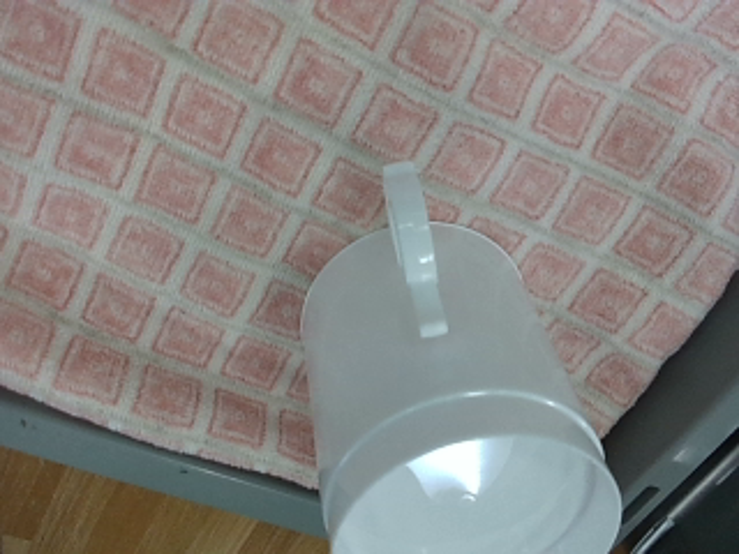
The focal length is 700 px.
The range from the camera to point (181, 333) is 22.0 cm.
Between point (423, 377) and point (555, 361), the object deeper in the scene is point (555, 361).
The camera's distance to point (331, 412) comes out to 16.8 cm.
Looking through the camera, point (84, 384) is about 20.1 cm away.
The camera is separated from point (326, 17) by 17.5 cm.
The straight-line distance between point (555, 361) and point (181, 333) is 11.4 cm.
Point (449, 499) sits 15.5 cm from the camera.
Measured point to point, point (326, 17) and point (331, 412) are 9.7 cm apart.
